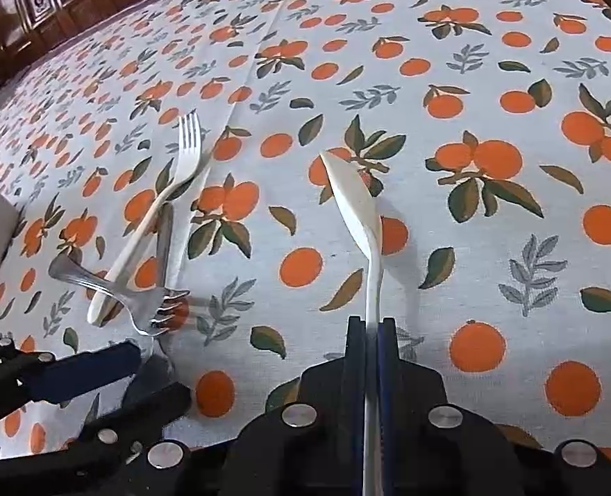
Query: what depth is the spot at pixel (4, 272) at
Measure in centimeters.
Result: 31.4 cm
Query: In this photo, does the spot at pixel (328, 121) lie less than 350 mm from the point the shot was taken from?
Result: yes
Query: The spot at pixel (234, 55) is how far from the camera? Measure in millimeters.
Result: 364 mm
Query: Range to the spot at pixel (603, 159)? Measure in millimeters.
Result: 170 mm
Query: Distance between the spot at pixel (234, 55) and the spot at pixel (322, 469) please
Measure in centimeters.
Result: 37.1 cm
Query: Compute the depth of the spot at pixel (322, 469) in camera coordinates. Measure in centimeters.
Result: 7.1 cm
